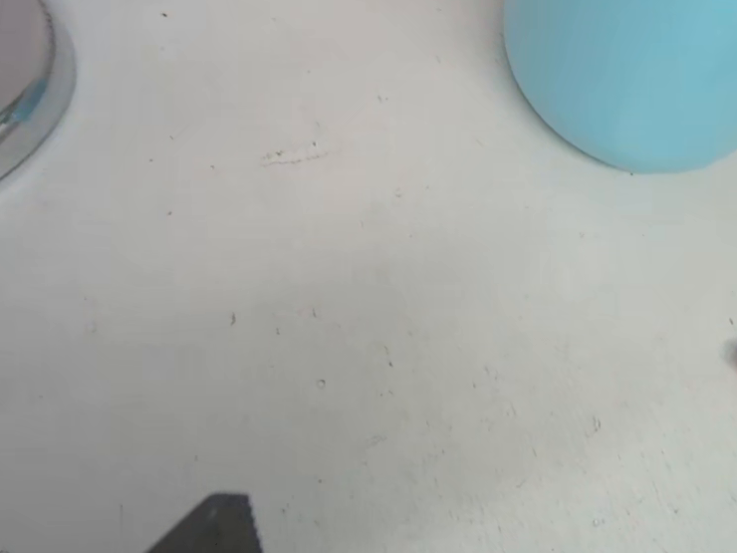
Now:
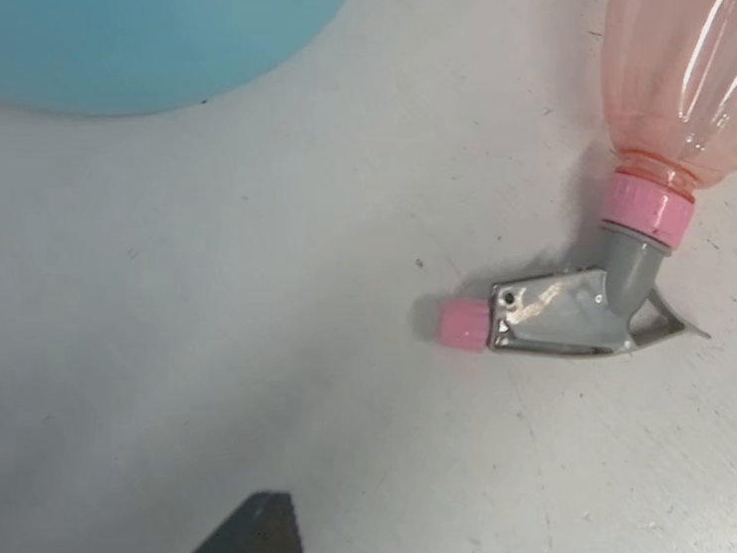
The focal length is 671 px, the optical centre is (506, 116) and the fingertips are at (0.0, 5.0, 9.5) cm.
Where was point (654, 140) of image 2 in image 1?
out of view
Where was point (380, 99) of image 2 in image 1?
[724, 216]
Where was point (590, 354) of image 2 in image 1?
out of view
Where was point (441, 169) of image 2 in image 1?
out of view
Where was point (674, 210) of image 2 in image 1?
out of view
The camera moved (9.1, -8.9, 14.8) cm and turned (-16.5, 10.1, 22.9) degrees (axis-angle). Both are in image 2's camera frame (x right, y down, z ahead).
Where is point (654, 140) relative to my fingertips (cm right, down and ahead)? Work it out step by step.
Match in image 1: out of view, so can't triangulate
Depth by eye ≈ 22.5 cm
Right of the camera = (x − centre x) × depth / focal length = (654 − 506) × 22.5 / 671 = 5.0 cm
Down from the camera = (y − centre y) × depth / focal length = (140 − 116) × 22.5 / 671 = 0.8 cm
Offset = (right, down, depth) − fingertips = (5.0, 0.8, 22.5) − (0.0, 5.0, 9.5) = (5.0, -4.2, 13.0) cm
Between the fingers? no
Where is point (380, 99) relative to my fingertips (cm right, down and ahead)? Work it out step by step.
Match in image 1: (724, 216)
Lens distortion: small
Without the rotation = (724, 216) rotated by (16.5, -10.1, -22.9) degrees = (586, -42)
Shift in x = 586 − 380 = 206 px
Pixels from centre = 586 − 506 = 80 px
Depth = (focal length × move right − pixels from centre × move ahead) / shift = (671 × 9.1 − 80 × 14.8) / 206 = (6106.1 − 1184) / 206 = 4922.1 / 206 = 23.9 cm
Right of the camera = (x − centre x) × depth / focal length = (380 − 506) × 23.9 / 671 = -4.5 cm
Down from the camera = (y − centre y) × depth / focal length = (99 − 116) × 23.9 / 671 = -0.6 cm
Offset = (right, down, depth) − fingertips = (-4.5, -0.6, 23.9) − (0.0, 5.0, 9.5) = (-4.5, -5.6, 14.4) cm
Between the fingers? no
